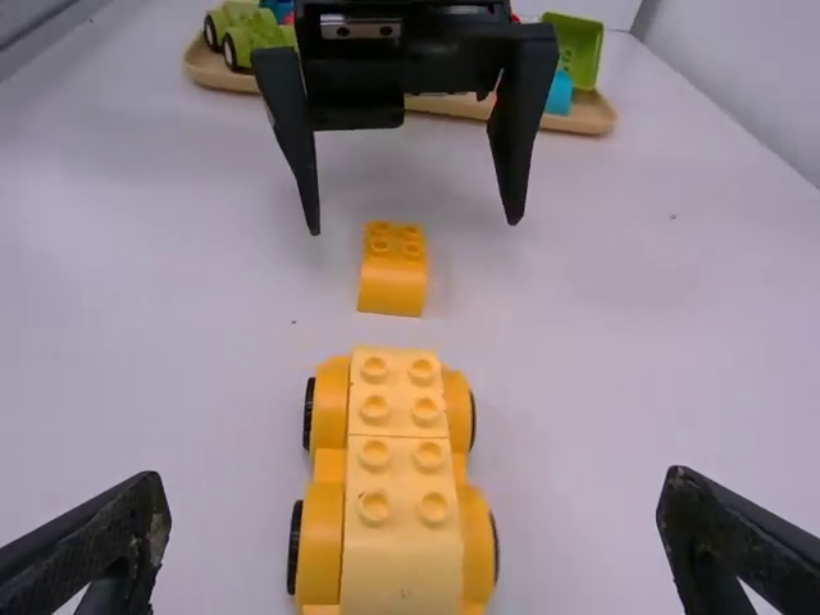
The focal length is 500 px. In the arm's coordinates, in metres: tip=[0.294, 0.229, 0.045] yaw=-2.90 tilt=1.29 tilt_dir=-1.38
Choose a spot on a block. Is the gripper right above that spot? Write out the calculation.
Block: pixel (393, 263)
Spot straight below the gripper: (383, 589)
Gap right in the image: about 0.000 m
Gap up in the image: about 0.149 m
Image right, in the arm's axes = (cos(yaw), sin(yaw)) = (cos(-2.90), sin(-2.90)) = (-0.971, -0.239)
Image up, in the arm's axes = (-sin(yaw), cos(yaw)) = (0.239, -0.971)
Move = gap right * image right + gap up * image up = 0.000 * (-0.971, -0.239) + 0.149 * (0.239, -0.971) = (0.036, -0.145) m
Target = tip + move = (0.294, 0.229) + (0.036, -0.145) = (0.330, 0.084) m
Distance to move = sqrt(0.036^2 + (-0.145)^2) = 0.149 m
Lined up (within 0.02 m)? 0.149 >= 0.02, so no
